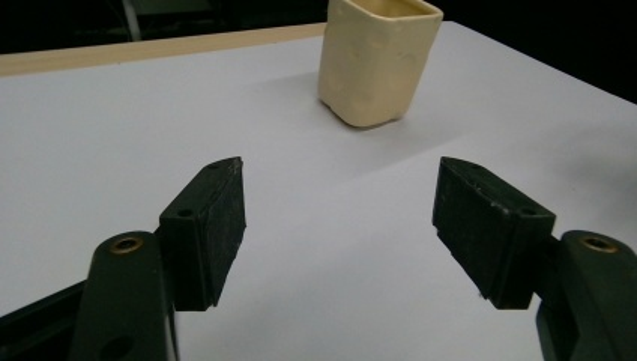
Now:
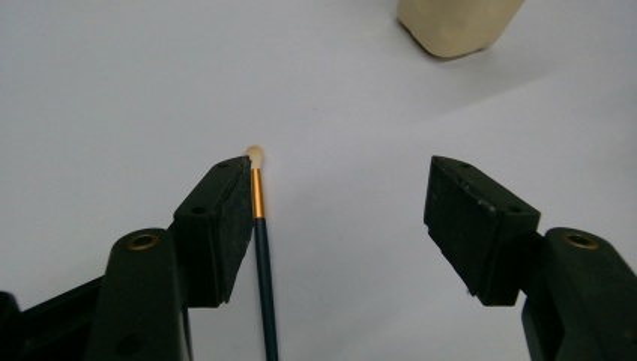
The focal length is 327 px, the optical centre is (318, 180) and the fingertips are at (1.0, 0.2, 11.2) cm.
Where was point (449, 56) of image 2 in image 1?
[367, 125]
